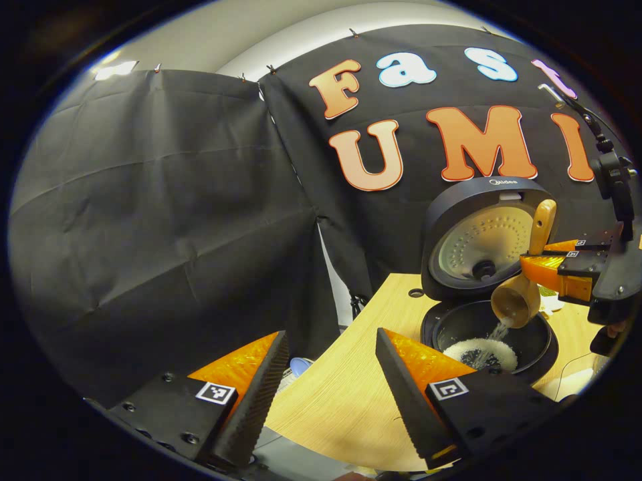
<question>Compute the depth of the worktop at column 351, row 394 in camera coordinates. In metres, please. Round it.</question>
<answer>0.33 m, roughly.</answer>
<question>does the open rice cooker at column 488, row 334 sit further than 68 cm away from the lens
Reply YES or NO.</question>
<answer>NO</answer>
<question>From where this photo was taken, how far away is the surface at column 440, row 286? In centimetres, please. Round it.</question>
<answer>The surface at column 440, row 286 sits about 32 cm away.</answer>
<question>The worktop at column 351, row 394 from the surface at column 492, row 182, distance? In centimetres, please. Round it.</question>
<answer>Looks like 48 cm.</answer>
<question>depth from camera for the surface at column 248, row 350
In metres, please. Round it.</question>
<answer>Roughly 0.11 m from the viewpoint.</answer>
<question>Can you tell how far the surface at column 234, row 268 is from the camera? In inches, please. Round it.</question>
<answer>28 in from the camera.</answer>
